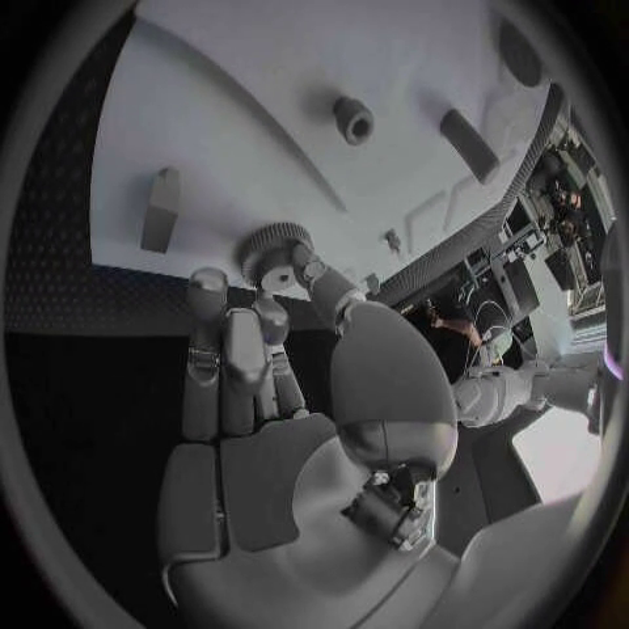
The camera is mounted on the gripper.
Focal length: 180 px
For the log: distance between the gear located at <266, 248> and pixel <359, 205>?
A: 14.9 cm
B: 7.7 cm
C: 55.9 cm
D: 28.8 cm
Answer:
B: 7.7 cm
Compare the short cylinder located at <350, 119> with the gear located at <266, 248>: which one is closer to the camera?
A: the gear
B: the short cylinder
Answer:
B: the short cylinder
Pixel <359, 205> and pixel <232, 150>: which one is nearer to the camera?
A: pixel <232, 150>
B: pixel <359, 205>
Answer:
A: pixel <232, 150>
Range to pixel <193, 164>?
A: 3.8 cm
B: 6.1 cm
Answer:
B: 6.1 cm
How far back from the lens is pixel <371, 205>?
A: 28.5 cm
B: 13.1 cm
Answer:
B: 13.1 cm
